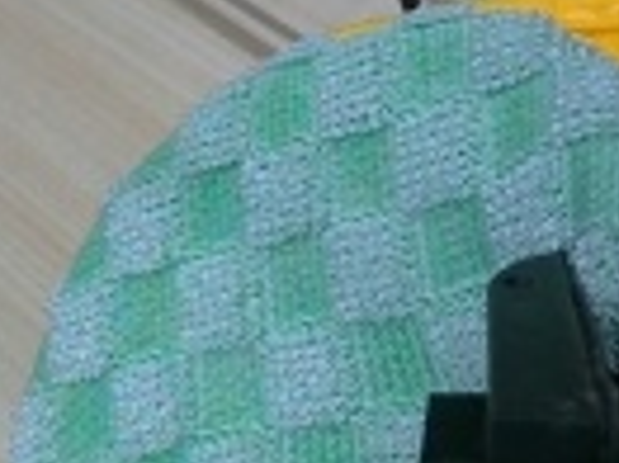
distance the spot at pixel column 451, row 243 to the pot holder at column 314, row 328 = 22mm
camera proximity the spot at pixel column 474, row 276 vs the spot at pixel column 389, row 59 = the spot at pixel column 474, row 276
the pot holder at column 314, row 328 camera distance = 132mm
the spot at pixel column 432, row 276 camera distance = 122mm
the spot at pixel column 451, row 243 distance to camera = 122mm
